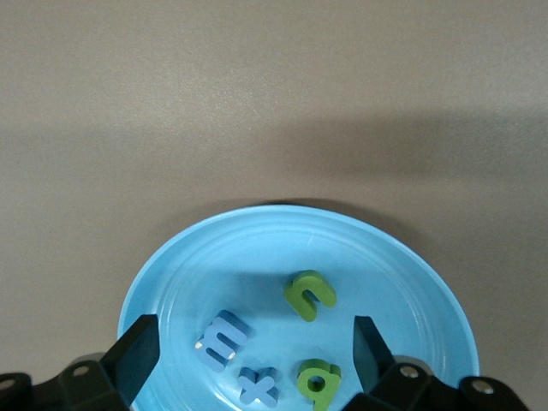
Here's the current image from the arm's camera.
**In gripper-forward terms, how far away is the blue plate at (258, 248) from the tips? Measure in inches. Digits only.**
1.1

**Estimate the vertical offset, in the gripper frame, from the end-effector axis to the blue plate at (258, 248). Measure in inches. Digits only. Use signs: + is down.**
-1.5

